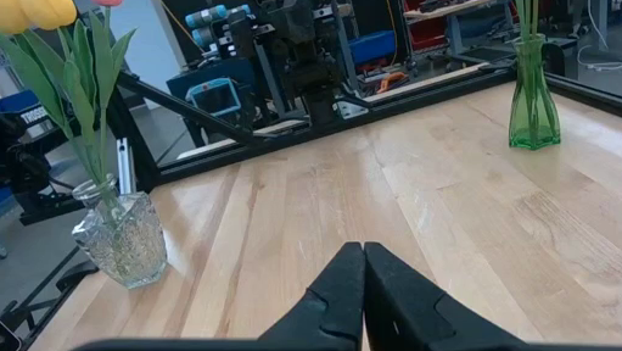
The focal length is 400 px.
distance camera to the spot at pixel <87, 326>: 420 mm
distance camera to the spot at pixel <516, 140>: 482 mm
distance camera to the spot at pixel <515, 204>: 383 mm
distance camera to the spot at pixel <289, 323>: 62 mm
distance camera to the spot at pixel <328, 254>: 404 mm
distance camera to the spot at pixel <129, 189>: 699 mm
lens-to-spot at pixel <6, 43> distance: 333 mm
